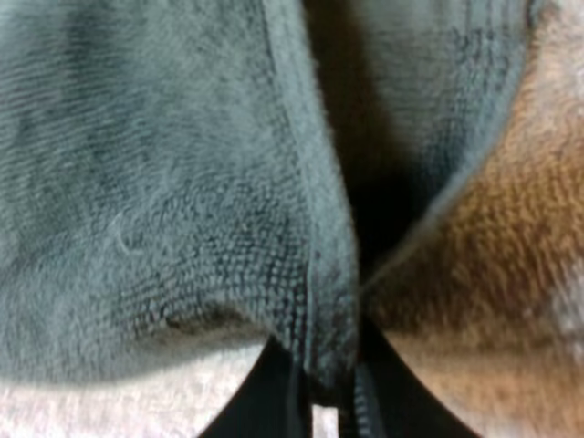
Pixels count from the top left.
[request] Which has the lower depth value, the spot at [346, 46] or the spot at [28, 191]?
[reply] The spot at [346, 46]
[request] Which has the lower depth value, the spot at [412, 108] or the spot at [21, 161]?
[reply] The spot at [412, 108]
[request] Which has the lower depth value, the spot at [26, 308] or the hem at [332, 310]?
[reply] The hem at [332, 310]
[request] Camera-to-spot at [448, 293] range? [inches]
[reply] 4.9 in
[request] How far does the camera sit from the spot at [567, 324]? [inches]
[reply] 4.7 in
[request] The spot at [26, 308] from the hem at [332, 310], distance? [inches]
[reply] 4.0 in
